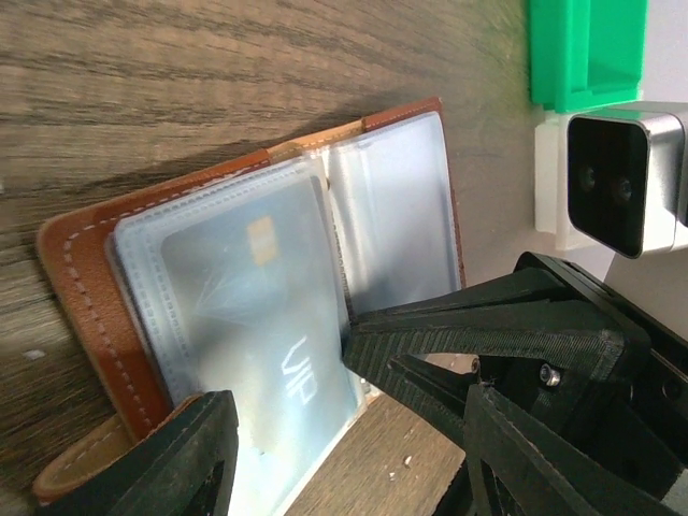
Estimate how far from the lens pixel (218, 153) is. [millimeters] Number only.
Answer:
105
From the camera, how far is pixel (130, 129)? [millimeters] Number only.
Answer:
86
Hey, which is nearer the camera, pixel (221, 162) or pixel (588, 195)?
Answer:
pixel (221, 162)
What distance is pixel (614, 141) from the camera at? [millimeters] Number only.
Answer:
127
Pixel (169, 409) — depth? [millimeters] Number only.
Answer:
91
Range to pixel (424, 399)? [millimeters] Number only.
Answer:
140
